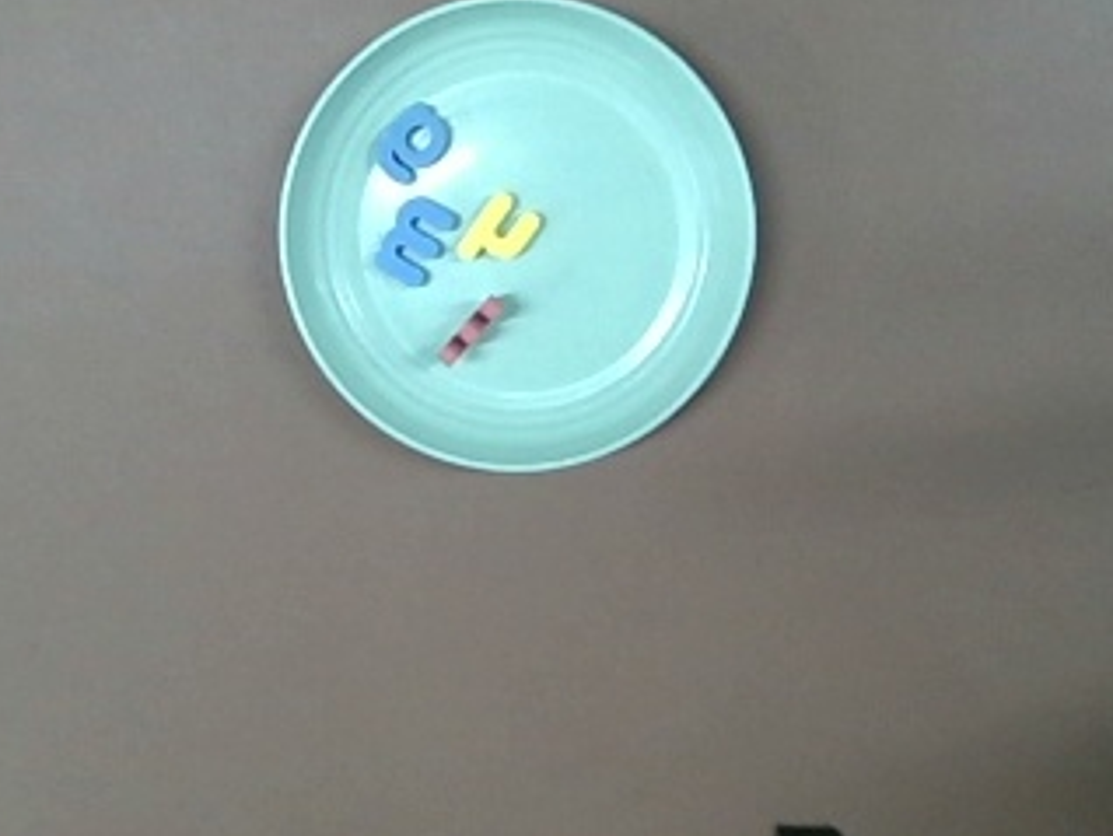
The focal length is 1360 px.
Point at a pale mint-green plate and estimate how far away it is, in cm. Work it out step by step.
Pixel: (575, 117)
Edges: (281, 232), (754, 232)
Size in the image = 754 − 281 = 473 px
Real size ≈ 19.8 cm
Depth = focal length × real size / size in the image = 1360 × 19.8 / 473 = 56.9 cm
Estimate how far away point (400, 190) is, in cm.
58.9
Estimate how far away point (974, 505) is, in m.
0.588
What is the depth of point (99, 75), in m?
0.600
